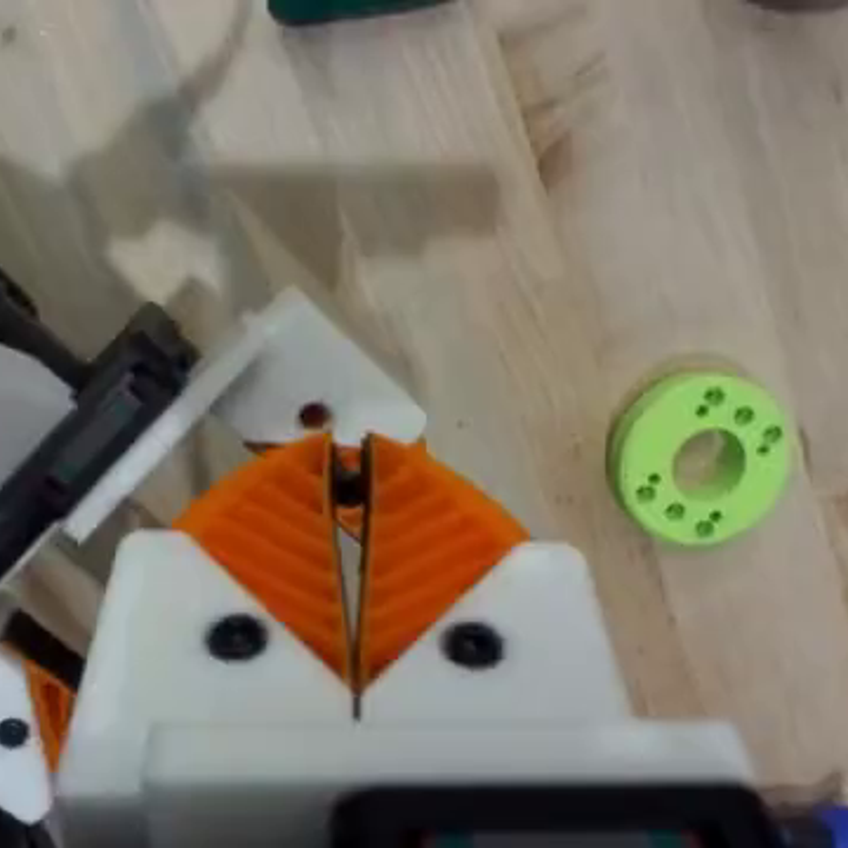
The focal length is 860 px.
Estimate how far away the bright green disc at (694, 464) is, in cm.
41.3
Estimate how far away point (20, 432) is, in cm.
20.6
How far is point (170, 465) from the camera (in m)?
0.42
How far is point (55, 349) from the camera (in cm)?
23.7
